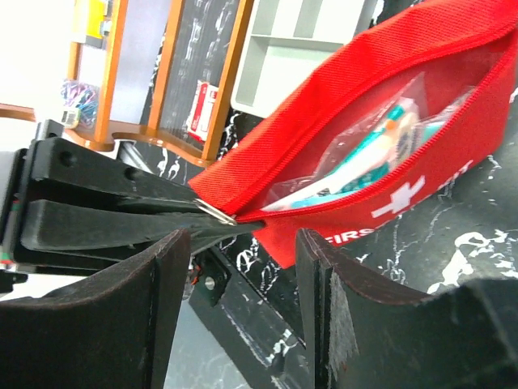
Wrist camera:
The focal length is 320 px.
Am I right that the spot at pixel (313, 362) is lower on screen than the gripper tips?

Yes.

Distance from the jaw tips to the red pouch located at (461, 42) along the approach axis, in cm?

6.1 cm.

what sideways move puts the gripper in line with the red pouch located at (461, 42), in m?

0.101 m right.

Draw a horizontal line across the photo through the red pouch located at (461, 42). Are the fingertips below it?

Yes.

